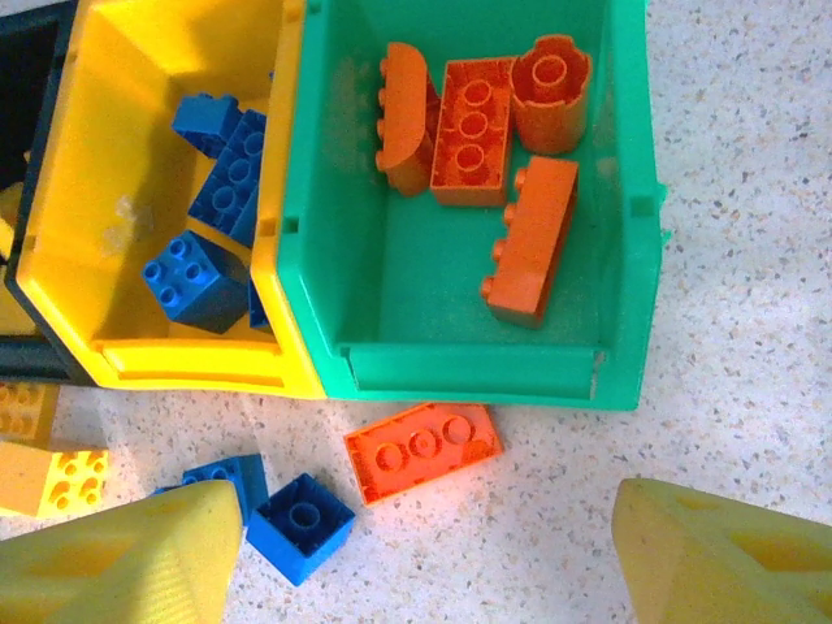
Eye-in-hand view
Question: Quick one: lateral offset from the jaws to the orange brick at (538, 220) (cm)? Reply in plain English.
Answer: Roughly 4.5 centimeters to the right for the orange brick at (538, 220).

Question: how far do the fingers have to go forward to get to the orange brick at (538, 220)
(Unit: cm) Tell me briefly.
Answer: 12.6 centimeters in the pointing direction.

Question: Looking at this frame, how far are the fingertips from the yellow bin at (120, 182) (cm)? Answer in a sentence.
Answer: The yellow bin at (120, 182) is 23.1 centimeters away.

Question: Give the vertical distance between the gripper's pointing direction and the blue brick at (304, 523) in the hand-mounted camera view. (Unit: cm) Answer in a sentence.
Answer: You need 10.4 centimeters down.

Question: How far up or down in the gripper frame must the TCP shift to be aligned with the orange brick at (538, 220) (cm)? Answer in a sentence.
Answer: Go 1.8 centimeters up.

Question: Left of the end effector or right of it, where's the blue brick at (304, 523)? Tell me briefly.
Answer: Easy: left.

